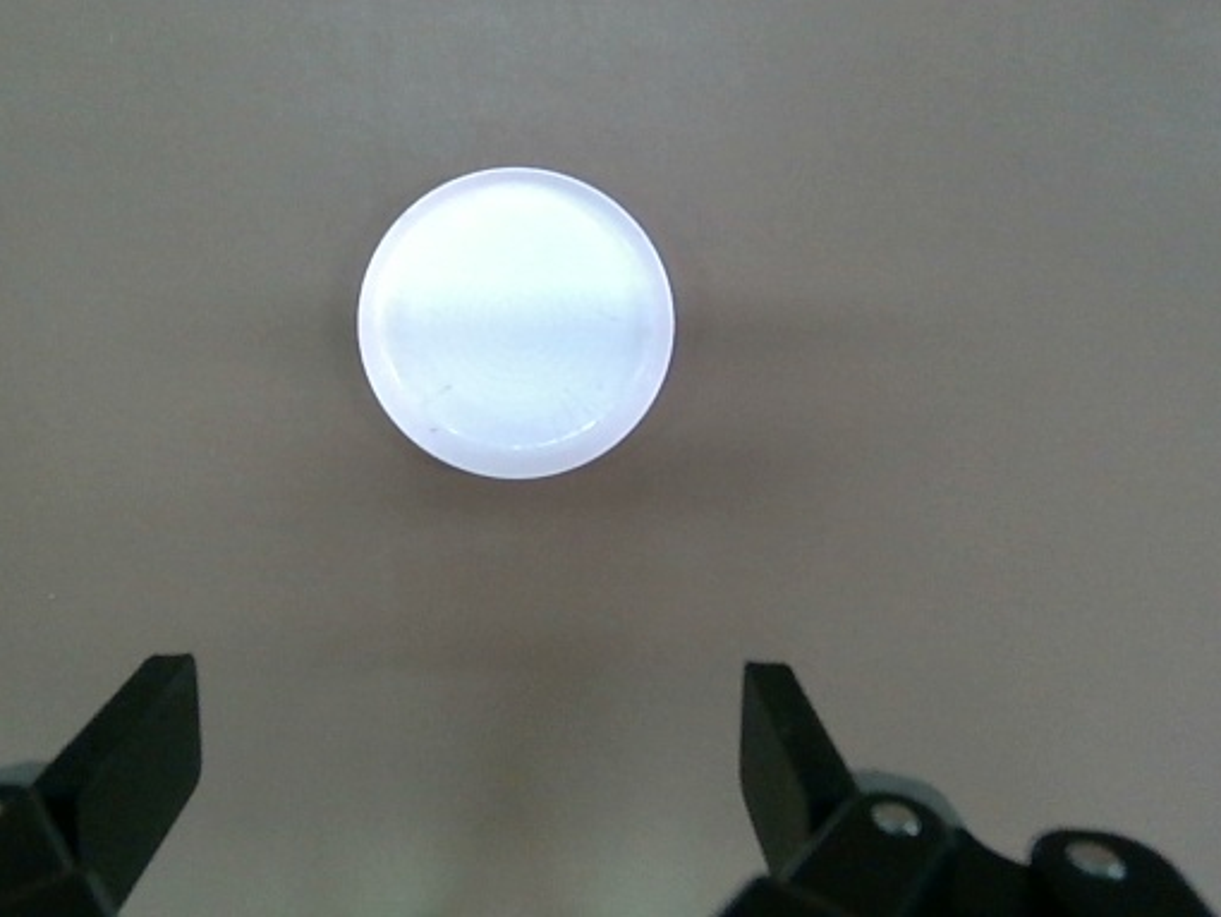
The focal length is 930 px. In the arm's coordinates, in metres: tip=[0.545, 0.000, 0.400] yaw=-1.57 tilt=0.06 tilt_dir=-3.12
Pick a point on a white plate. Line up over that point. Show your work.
White plate: pixel (515, 300)
Spot straight below the gripper: (514, 334)
Error right in the image ≈ 0.001 m
Error up in the image ≈ 0.020 m
Image right, in the arm's axes = (cos(yaw), sin(yaw)) = (cos(-1.57), sin(-1.57)) = (0.001, -1.000)
Image up, in the arm's axes = (-sin(yaw), cos(yaw)) = (1.000, 0.001)
Move = error right × image right + error up × image up = 0.001 × (0.001, -1.000) + 0.020 × (1.000, 0.001) = (0.020, -0.001) m
Target = tip + move = (0.545, 0.000) + (0.020, -0.001) = (0.565, -0.001) m
Length of the move = √(0.020² + (-0.001)²) = 0.02002 m
Lined up to begin with (within 0.02 m)? 0.02002 ≥ 0.02, so no
